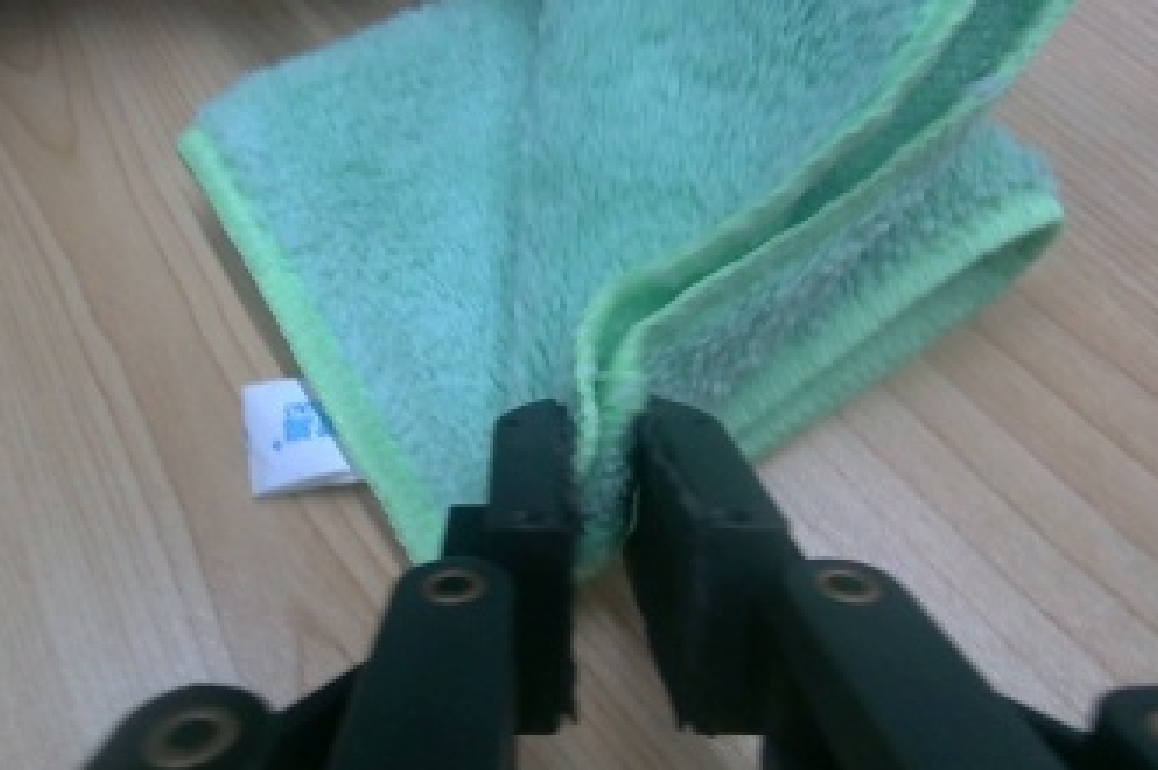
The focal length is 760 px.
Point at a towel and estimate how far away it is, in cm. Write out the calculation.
Pixel: (589, 201)
Opposite edges: (260, 287), (1002, 287)
Apparent size = 1002 - 260 = 742 px
Real size: about 12.5 cm
Distance from the camera = focal length * real size / apparent size = 760 * 12.5 / 742 = 12.8 cm
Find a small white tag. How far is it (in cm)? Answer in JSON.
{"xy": [295, 460], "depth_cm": 13.7}
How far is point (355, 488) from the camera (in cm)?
13.1
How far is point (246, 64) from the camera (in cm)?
19.2
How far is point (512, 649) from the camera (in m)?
0.063
